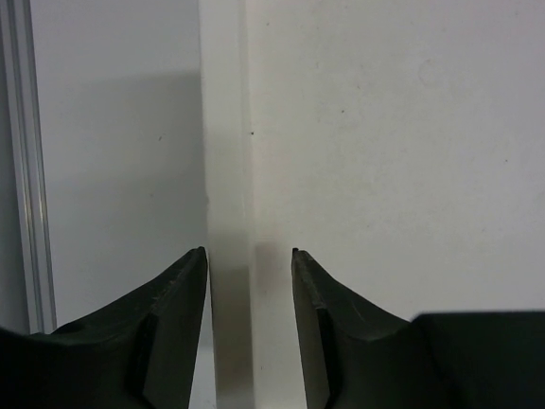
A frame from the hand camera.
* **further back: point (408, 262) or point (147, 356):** point (408, 262)
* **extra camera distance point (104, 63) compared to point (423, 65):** 24.8 cm
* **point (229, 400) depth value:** 13.6 cm
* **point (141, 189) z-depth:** 41.6 cm
